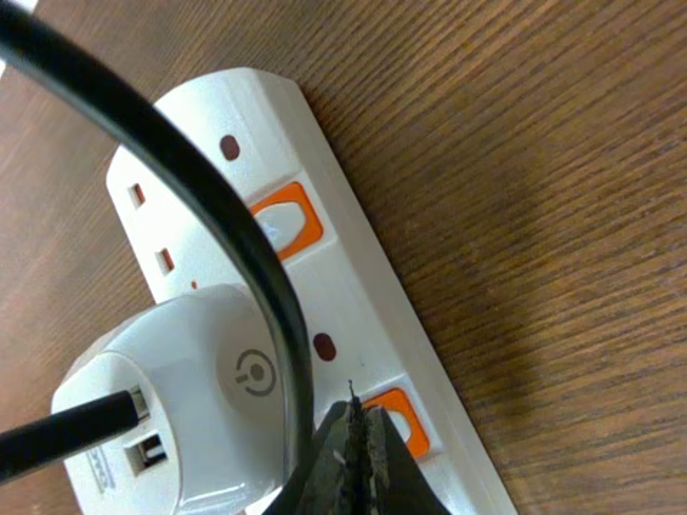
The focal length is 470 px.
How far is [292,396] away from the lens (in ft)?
0.28

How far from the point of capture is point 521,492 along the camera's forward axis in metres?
0.11

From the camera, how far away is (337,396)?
0.352 feet

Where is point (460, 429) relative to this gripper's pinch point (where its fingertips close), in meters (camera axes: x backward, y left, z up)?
(-0.014, -0.024, -0.006)

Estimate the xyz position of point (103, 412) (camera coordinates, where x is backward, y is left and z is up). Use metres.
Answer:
(-0.084, 0.043, -0.028)

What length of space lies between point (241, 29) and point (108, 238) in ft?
0.35

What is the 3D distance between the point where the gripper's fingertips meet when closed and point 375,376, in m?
0.01

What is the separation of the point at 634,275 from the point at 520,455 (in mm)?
51

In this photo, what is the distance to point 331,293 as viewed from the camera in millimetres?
109

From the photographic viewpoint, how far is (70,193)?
213 millimetres

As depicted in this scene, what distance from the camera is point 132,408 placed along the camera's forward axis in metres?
0.09

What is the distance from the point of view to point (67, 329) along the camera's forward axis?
0.23 meters

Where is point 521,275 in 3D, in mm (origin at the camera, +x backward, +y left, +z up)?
(-106, -41, -4)

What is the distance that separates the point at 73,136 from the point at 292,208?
14.7cm

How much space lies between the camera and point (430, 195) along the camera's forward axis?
4.56 inches

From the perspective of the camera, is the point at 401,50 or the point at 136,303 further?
the point at 136,303

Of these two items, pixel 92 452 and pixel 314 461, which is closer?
pixel 314 461

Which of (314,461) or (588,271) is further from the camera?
(588,271)

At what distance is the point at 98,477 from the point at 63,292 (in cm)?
14.8

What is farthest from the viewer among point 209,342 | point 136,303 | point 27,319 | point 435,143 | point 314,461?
point 27,319

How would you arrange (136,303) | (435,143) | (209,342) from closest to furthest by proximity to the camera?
(209,342), (435,143), (136,303)

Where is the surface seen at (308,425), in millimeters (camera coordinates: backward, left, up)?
(-89, 7, -32)

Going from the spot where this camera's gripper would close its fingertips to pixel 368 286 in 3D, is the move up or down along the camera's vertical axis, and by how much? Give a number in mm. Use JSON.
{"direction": "up", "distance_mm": 28}

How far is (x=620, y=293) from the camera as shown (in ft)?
0.31

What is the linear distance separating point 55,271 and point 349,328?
0.19m

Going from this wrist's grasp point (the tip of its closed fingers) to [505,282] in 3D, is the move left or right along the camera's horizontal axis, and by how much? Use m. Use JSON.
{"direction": "right", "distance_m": 0.035}

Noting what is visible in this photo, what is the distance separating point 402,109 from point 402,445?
0.266 ft
